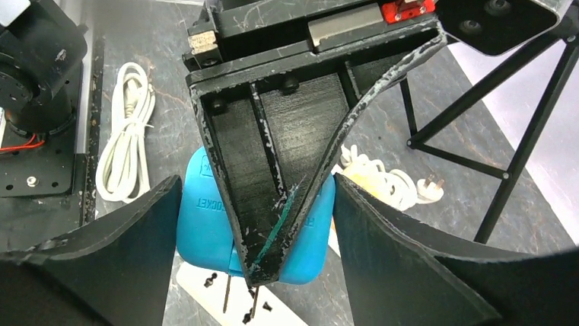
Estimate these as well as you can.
fingertip-to-blue plug at (x=201, y=215) lateral offset: left by 23 mm
